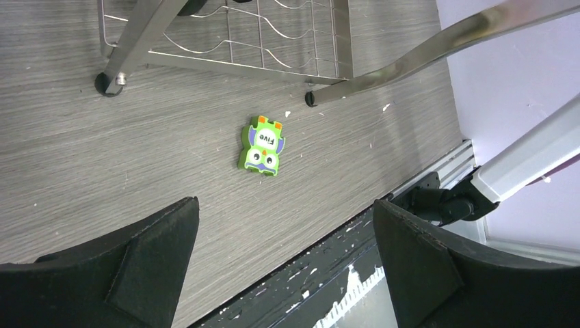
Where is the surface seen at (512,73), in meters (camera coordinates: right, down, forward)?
(0.497, -0.206, 0.651)

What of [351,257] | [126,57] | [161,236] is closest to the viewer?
[161,236]

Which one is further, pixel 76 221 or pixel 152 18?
pixel 76 221

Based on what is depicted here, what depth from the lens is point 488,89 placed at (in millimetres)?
697

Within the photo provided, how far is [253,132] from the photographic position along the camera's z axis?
36.1 cm

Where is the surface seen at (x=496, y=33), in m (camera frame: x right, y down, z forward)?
(0.141, -0.090, 0.198)

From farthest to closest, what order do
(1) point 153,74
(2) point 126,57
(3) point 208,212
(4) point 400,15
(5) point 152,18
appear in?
(4) point 400,15 → (3) point 208,212 → (1) point 153,74 → (2) point 126,57 → (5) point 152,18

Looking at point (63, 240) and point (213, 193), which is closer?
point (63, 240)

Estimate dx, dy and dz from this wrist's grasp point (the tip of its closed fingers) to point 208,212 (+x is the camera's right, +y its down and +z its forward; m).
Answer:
(-0.092, 0.036, 0.194)

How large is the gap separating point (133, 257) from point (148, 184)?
0.241 meters

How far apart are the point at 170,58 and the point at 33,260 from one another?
0.686 ft

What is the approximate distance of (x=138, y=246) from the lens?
9.0cm

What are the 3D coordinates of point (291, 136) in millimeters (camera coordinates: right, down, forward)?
(3, -42, 419)

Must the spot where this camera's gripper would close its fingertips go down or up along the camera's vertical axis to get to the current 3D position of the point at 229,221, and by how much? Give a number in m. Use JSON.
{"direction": "down", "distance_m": 0.050}

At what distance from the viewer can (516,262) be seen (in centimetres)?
6.6

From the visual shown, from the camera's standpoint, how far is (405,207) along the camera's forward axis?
564 mm

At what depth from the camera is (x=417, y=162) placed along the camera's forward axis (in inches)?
24.12

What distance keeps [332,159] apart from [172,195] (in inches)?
9.70

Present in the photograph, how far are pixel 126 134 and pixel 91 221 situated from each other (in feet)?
0.292

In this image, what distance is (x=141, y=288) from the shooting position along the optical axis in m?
0.092

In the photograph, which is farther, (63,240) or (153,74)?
(153,74)

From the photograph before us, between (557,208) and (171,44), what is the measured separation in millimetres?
854

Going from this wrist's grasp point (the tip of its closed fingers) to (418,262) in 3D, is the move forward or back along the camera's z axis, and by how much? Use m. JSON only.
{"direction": "back", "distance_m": 0.053}

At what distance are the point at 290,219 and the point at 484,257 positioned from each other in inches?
13.72

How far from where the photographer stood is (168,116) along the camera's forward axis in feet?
1.048

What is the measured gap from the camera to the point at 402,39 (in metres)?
0.594

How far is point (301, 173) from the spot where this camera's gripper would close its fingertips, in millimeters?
278
